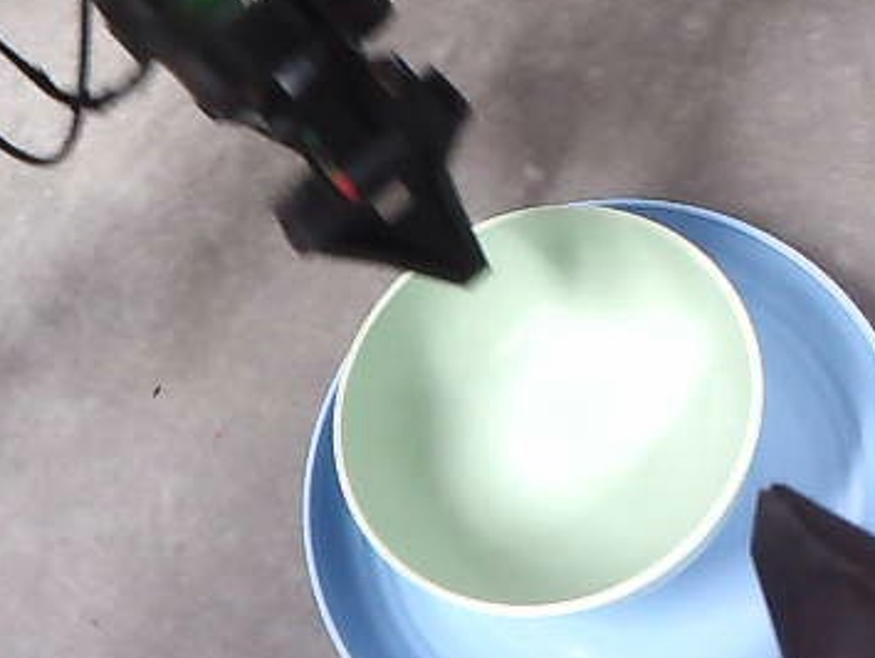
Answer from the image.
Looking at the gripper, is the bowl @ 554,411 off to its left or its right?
right

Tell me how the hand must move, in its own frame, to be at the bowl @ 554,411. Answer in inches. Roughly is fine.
3 inches to the right, 5 inches down and 10 inches forward

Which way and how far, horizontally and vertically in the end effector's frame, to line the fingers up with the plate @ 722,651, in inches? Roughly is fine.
4 inches to the right and 6 inches down

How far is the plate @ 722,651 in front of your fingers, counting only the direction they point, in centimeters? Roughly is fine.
around 17 centimeters

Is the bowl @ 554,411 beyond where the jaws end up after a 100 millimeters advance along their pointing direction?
yep

